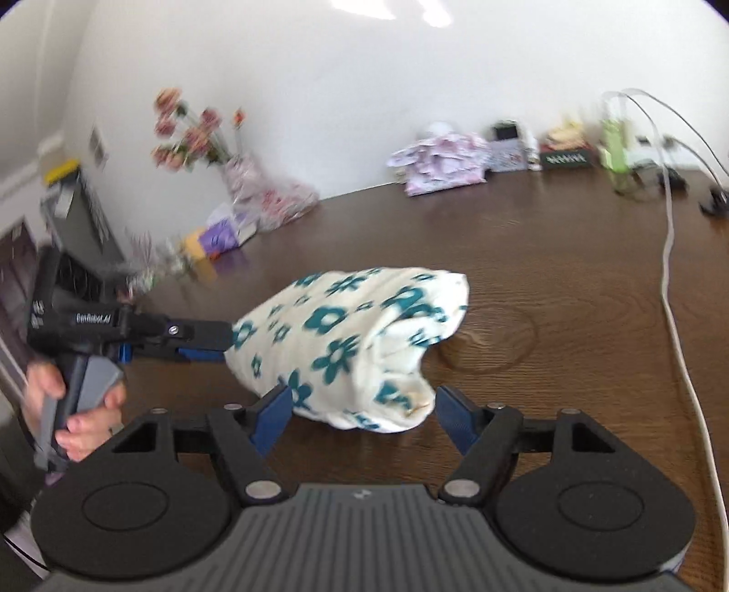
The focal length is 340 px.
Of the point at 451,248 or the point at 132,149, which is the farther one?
the point at 132,149

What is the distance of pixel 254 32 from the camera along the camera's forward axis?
2.421ft

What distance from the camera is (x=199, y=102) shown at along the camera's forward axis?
100.8cm

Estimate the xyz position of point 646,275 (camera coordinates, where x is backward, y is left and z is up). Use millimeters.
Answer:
(-216, -238, 29)

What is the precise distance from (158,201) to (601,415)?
7.006 ft

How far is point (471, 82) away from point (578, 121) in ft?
0.82

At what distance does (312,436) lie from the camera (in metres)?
0.22

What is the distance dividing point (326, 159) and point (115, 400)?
0.89m

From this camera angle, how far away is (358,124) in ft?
2.66

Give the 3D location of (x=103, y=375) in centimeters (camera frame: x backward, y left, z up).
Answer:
(-19.4, 19.3, -4.8)

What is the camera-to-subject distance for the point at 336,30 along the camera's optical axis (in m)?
0.65

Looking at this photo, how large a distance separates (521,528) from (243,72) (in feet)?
3.97

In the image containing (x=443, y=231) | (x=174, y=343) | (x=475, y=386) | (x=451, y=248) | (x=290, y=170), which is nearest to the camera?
(x=174, y=343)

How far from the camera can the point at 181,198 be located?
1.50 meters

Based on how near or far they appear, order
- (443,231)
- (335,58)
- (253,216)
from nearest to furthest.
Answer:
(443,231)
(335,58)
(253,216)

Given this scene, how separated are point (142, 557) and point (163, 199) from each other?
2.03 m

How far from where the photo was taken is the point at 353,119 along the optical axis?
2.652ft

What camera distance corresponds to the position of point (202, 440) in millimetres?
84

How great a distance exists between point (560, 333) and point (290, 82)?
971 millimetres

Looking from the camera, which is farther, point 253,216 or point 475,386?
point 253,216

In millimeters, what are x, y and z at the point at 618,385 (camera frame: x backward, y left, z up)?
(-155, -147, -44)

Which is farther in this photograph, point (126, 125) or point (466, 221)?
point (126, 125)

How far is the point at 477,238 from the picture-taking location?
38.8 centimetres
